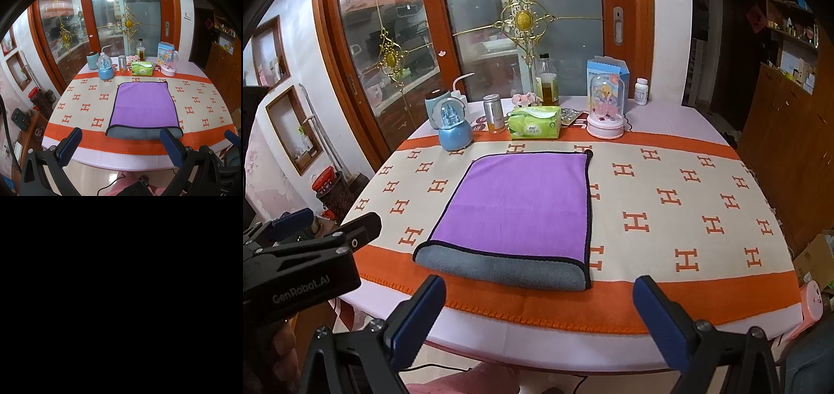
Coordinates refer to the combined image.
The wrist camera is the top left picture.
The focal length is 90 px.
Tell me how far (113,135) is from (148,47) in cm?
86.0

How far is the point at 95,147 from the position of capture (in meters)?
0.309

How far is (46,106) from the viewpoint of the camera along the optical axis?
3.635ft

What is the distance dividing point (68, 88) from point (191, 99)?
78.7cm

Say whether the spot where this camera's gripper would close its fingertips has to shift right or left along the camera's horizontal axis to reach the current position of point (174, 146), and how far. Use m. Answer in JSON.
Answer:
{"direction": "right", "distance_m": 0.054}

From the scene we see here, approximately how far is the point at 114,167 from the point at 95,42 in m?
0.962

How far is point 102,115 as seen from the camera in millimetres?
405

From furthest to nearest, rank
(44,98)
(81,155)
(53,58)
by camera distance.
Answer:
(44,98)
(53,58)
(81,155)

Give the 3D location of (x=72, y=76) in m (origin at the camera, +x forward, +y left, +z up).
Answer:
(1.160, 0.672, 0.361)

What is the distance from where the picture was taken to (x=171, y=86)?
48.4cm

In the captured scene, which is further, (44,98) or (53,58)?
(44,98)

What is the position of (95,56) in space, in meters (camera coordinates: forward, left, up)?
(0.627, 0.188, 0.349)

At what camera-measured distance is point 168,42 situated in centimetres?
66.6

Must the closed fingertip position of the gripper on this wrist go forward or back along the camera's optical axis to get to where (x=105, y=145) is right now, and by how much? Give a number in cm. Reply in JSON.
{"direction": "forward", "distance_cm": 18.2}

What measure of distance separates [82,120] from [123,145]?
21.8 cm

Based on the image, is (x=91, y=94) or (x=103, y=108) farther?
(x=91, y=94)

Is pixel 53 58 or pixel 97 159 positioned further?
pixel 53 58

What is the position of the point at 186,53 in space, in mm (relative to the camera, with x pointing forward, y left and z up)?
(681, -700, 513)

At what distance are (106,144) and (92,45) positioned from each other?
0.878 metres

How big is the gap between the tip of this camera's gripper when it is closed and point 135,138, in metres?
0.212

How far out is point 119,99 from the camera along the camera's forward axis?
1.486 feet

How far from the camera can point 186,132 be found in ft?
0.979

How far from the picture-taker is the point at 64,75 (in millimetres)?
1144

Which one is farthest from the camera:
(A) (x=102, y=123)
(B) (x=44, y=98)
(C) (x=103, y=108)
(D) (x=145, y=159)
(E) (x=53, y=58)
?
(B) (x=44, y=98)

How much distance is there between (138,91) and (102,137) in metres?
0.286

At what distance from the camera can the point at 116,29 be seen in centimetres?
66.8

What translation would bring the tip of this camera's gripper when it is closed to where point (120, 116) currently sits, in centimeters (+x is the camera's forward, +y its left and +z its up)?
(25.7, -0.3, -2.6)
